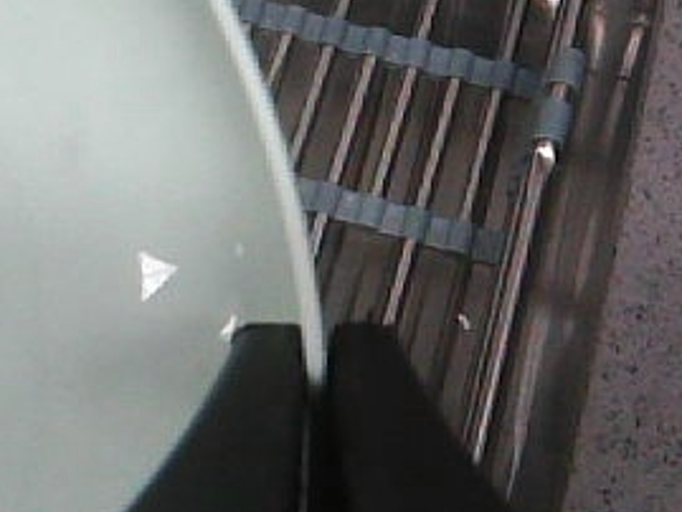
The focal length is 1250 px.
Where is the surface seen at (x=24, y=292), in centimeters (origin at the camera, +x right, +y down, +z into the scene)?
(-3.6, 0.4, 14.3)

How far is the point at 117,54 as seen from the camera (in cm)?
13.7

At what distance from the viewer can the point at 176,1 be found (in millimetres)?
133

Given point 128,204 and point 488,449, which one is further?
point 488,449

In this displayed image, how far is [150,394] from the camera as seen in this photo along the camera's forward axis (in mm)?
140

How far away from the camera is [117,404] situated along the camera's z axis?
14.1 centimetres

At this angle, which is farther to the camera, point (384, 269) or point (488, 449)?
point (384, 269)

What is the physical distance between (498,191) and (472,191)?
13 millimetres

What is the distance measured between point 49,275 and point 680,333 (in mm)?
259

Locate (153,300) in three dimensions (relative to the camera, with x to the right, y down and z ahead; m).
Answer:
(-0.021, 0.005, 0.139)

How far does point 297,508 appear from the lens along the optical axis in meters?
0.096

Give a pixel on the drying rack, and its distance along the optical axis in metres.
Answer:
(422, 16), 0.493 metres

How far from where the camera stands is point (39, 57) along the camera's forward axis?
0.454 ft

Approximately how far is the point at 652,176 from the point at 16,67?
0.905 feet

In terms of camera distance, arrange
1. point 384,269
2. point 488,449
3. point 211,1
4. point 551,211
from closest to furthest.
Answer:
point 211,1, point 488,449, point 551,211, point 384,269

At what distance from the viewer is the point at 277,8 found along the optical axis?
493 millimetres

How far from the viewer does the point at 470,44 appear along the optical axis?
0.496 metres

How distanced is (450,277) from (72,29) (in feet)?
1.082
